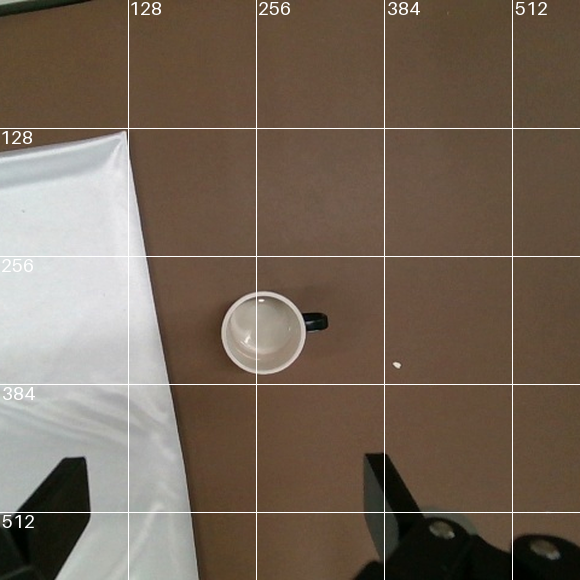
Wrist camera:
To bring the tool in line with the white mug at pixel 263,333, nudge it right.
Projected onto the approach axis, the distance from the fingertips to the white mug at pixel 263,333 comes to 44.6 centimeters.
